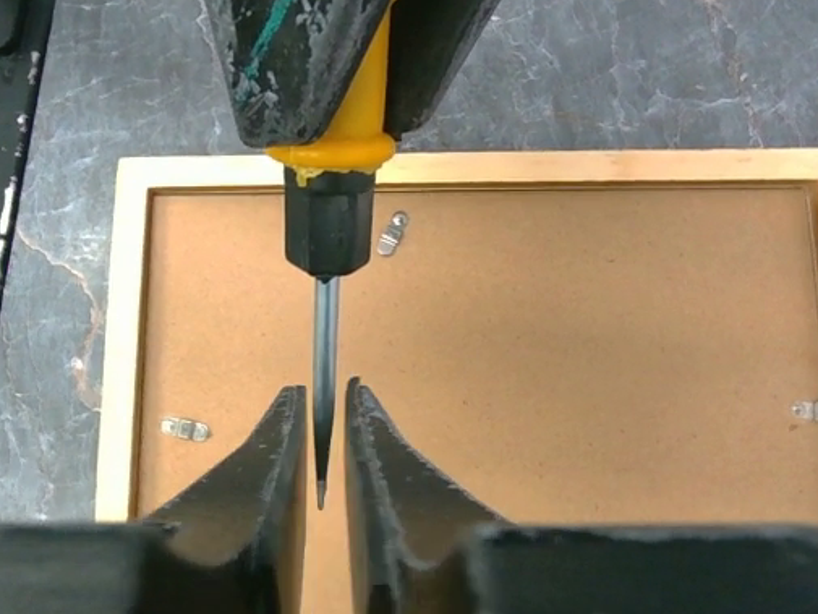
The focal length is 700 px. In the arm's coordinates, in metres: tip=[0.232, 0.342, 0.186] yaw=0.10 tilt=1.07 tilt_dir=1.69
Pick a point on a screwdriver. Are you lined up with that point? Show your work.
Screwdriver: at (334, 164)
Where the gripper would land if it went straight down: (326, 400)
Error right in the image ≈ 0.004 m
Error up in the image ≈ 0.029 m
Image right, in the arm's axes = (cos(yaw), sin(yaw)) = (cos(0.10), sin(0.10)) = (0.995, 0.100)
Image up, in the arm's axes = (-sin(yaw), cos(yaw)) = (-0.100, 0.995)
Move = error right * image right + error up * image up = 0.004 * (0.995, 0.100) + 0.029 * (-0.100, 0.995) = (0.001, 0.029) m
Goal = tip + move = (0.232, 0.342) + (0.001, 0.029) = (0.233, 0.371) m
Distance to move = sqrt(0.001^2 + 0.029^2) = 0.029 m
Lined up (within 0.02 m)? 0.029 >= 0.02, so no
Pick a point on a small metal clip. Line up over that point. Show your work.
Small metal clip: at (391, 237)
Where the gripper would land if it went straight down: (326, 400)
Error right in the image ≈ 0.022 m
Error up in the image ≈ 0.087 m
Image right, in the arm's axes = (cos(yaw), sin(yaw)) = (cos(0.10), sin(0.10)) = (0.995, 0.100)
Image up, in the arm's axes = (-sin(yaw), cos(yaw)) = (-0.100, 0.995)
Move = error right * image right + error up * image up = 0.022 * (0.995, 0.100) + 0.087 * (-0.100, 0.995) = (0.013, 0.089) m
Goal = tip + move = (0.232, 0.342) + (0.013, 0.089) = (0.245, 0.431) m
Distance to move = sqrt(0.013^2 + 0.089^2) = 0.090 m
Already lined up (within 0.02 m)? 0.090 >= 0.02, so no
